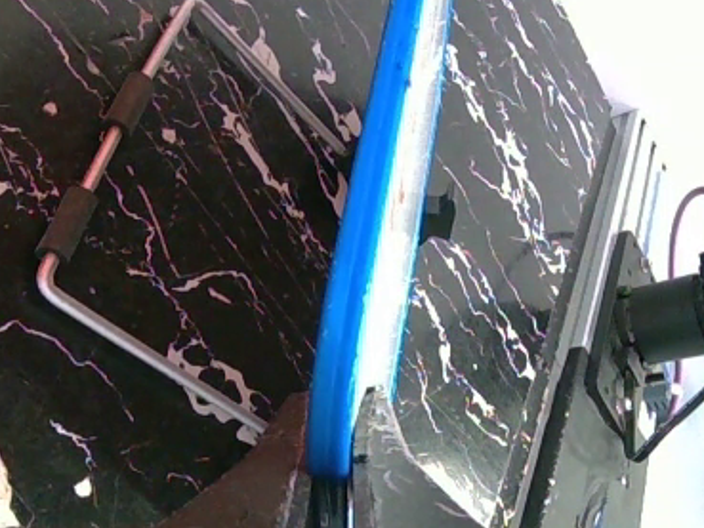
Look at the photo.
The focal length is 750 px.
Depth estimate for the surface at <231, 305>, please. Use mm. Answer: 289 mm
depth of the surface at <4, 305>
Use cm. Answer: 22.0 cm
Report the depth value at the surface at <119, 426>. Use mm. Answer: 237 mm
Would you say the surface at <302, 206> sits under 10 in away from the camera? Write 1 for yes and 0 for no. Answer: 0
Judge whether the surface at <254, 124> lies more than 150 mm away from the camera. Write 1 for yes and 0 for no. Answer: 1
